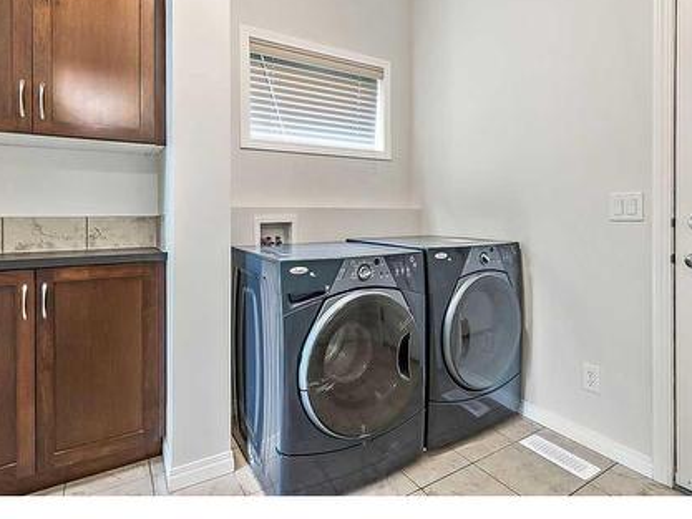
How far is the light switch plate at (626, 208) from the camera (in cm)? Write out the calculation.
Endpoints: (608, 206), (644, 206)
Actual size ≈ 15.0 cm
Apparent size = 644 − 608 = 36 px
Focal length ≈ 390 px
Distance = focal length × actual size / apparent size = 390 × 15.0 / 36 = 162.5 cm
